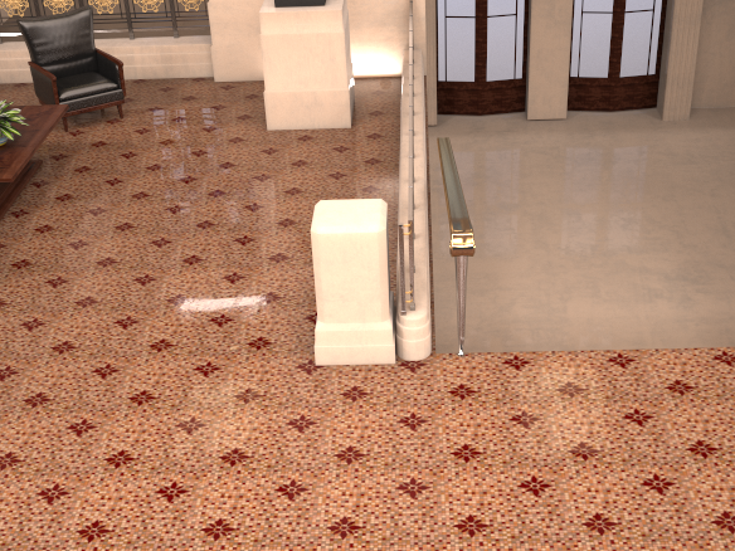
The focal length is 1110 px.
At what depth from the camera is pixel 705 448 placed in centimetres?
527

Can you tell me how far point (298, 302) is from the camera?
6751mm

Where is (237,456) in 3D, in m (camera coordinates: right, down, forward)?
(-0.64, 0.89, 5.39)

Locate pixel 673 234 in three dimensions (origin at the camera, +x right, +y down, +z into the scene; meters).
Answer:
(3.88, -0.51, 14.11)

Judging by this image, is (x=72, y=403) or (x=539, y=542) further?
(x=72, y=403)

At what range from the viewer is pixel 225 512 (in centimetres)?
501

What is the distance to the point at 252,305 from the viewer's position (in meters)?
6.75

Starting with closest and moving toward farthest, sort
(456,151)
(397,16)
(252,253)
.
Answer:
(252,253), (397,16), (456,151)

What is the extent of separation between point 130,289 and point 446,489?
9.22 ft

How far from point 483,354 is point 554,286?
23.3ft

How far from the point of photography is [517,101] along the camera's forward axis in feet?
59.4

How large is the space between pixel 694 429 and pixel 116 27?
1442cm

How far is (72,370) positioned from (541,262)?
8.35 meters

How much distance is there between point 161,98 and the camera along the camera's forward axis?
10261mm

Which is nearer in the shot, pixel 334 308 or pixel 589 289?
pixel 334 308

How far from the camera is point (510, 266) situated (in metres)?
13.5

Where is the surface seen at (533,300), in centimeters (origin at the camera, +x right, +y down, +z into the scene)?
(190, 29, 1277)

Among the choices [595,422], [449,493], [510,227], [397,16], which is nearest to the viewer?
[449,493]

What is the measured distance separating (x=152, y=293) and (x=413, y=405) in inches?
81.5

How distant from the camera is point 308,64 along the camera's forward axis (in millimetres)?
9163

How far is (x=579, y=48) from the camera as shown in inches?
696

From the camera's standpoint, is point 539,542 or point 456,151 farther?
point 456,151

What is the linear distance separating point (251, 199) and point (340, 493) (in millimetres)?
3523
